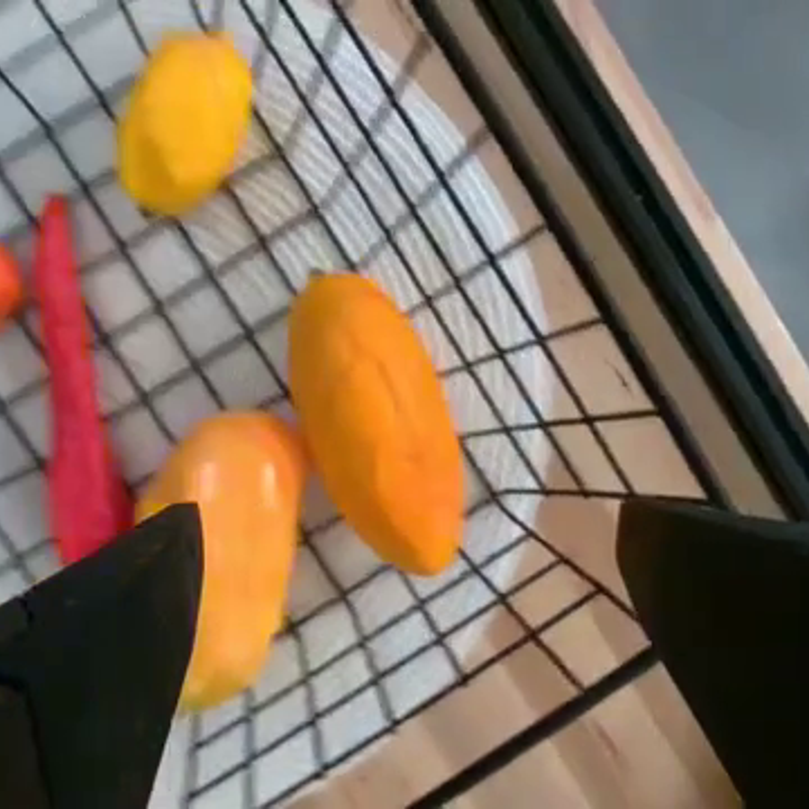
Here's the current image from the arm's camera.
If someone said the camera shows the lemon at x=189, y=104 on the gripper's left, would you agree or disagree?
agree
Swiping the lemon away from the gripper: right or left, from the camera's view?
left
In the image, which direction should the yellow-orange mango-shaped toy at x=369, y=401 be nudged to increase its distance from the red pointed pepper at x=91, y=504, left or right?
right
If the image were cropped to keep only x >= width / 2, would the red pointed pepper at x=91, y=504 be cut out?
yes
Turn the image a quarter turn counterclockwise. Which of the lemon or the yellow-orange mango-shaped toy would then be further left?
the lemon
